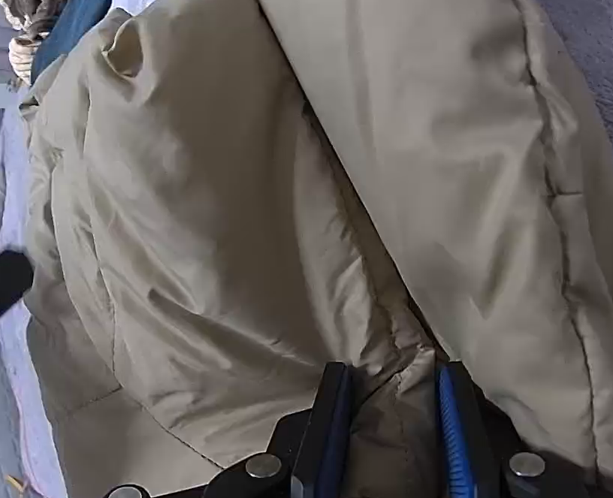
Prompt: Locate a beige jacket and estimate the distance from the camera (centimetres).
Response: (333, 172), 13 cm

